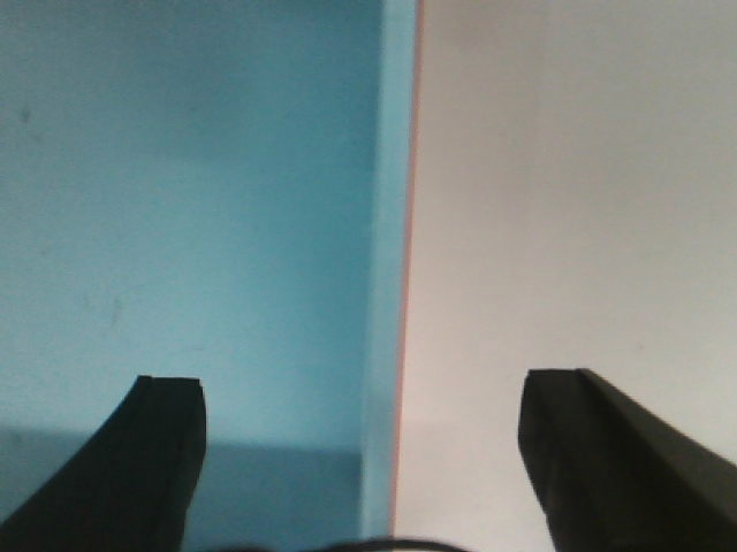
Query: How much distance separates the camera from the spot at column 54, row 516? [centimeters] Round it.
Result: 7
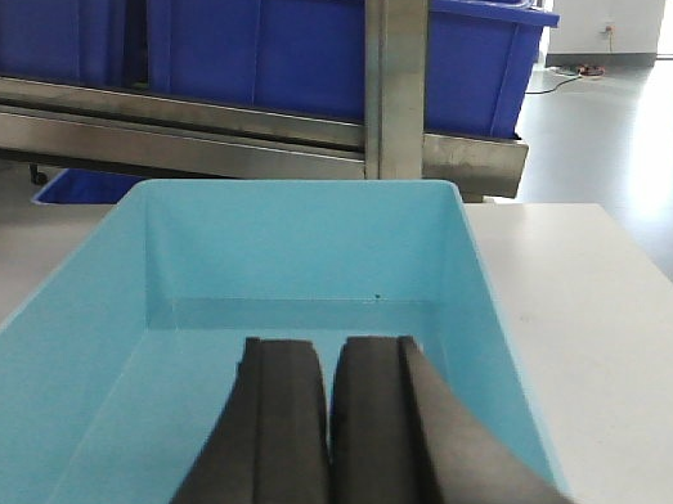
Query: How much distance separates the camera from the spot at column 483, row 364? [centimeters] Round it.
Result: 33
